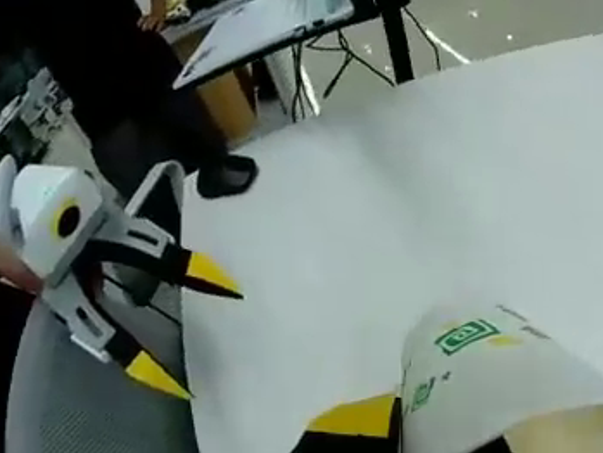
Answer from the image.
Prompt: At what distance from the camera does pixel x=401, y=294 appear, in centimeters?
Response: Around 31.5 centimeters.

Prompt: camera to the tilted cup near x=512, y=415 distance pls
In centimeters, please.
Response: Around 5.2 centimeters.

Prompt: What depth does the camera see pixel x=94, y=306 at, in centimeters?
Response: Around 23.4 centimeters.

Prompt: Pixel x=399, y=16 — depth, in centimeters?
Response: Around 52.5 centimeters.

